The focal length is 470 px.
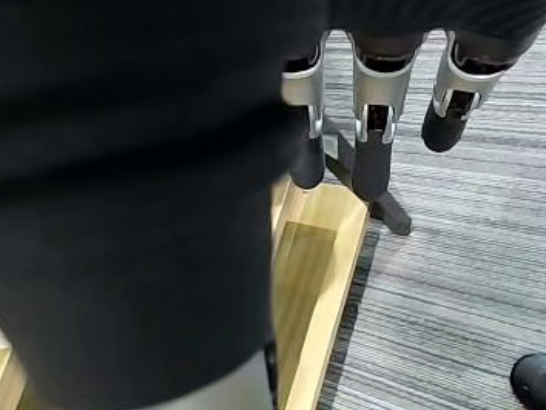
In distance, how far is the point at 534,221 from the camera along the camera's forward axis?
52.4 cm

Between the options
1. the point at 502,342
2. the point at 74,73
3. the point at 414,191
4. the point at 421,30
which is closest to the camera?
the point at 74,73

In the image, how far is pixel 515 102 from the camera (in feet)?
1.888

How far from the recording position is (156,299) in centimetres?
5.2

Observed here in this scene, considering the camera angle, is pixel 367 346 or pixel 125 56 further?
pixel 367 346

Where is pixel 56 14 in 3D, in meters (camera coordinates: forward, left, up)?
(0.041, 0.017, 0.015)

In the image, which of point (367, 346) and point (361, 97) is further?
point (367, 346)

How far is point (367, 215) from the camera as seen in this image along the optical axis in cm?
54.4

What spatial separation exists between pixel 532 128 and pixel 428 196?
0.519ft

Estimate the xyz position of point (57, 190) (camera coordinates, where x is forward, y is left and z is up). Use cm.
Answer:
(4.7, 2.0, 0.1)

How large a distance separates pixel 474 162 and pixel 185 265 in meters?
0.600

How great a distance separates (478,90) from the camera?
5.00 inches

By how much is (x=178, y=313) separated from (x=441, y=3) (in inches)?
2.32

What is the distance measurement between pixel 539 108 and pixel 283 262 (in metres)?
0.383

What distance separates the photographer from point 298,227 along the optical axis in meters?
0.565

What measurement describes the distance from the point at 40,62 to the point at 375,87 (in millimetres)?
97

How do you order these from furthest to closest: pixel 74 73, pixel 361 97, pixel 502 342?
pixel 502 342
pixel 361 97
pixel 74 73

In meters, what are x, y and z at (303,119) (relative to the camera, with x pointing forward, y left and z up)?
(0.061, -0.004, 0.011)

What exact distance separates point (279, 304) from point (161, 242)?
20.10 inches

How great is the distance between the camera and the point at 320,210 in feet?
1.831

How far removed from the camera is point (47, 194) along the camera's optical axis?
47 mm

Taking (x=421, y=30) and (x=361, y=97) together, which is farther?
(x=361, y=97)

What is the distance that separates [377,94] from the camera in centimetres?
12.8
